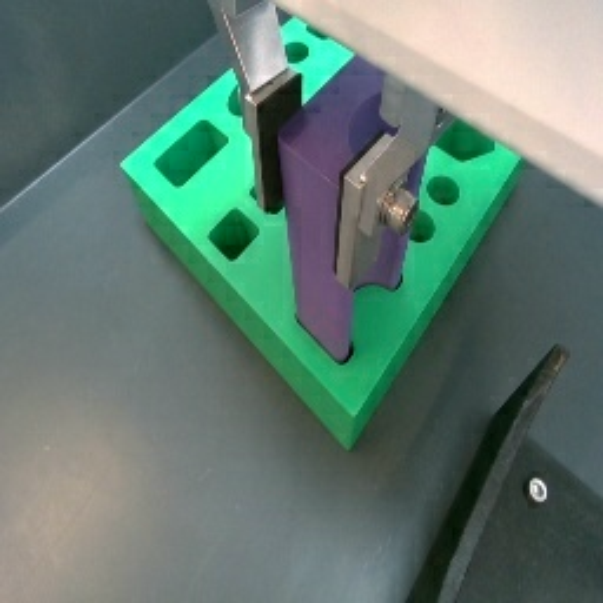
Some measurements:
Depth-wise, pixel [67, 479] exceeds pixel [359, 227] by 0.114m.
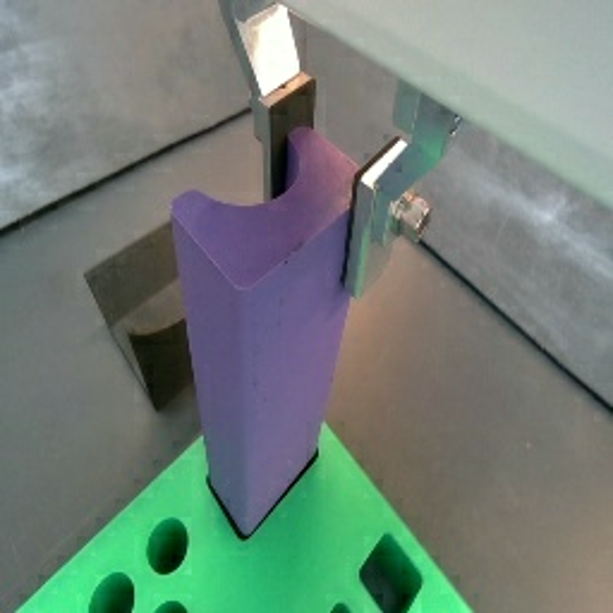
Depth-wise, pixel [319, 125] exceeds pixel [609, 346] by 0.163m.
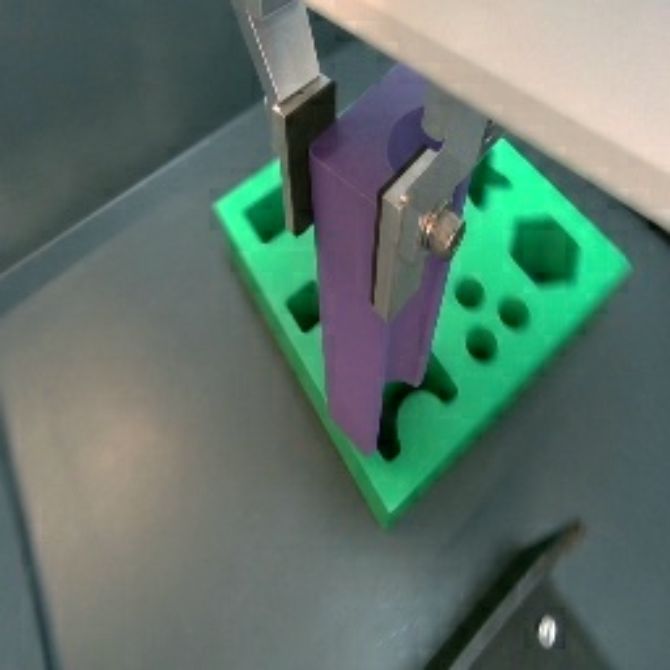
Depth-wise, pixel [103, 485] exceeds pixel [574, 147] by 0.235m.
